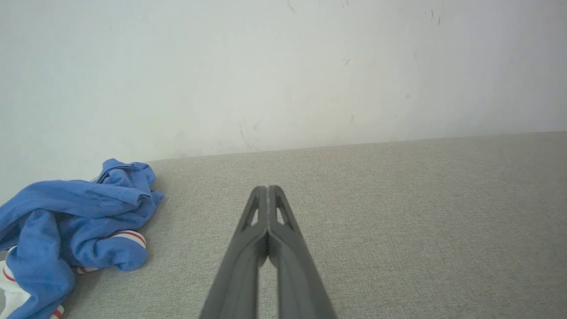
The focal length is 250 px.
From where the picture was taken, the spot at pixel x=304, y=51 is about 49.9 centimeters away.
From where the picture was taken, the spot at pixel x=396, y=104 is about 58.3 centimeters away.
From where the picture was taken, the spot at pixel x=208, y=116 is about 55.7 centimeters away.
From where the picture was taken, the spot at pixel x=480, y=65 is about 54.5 centimeters away.
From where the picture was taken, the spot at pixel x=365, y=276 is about 23.2 centimeters away.
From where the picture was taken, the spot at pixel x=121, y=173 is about 30.6 centimeters away.
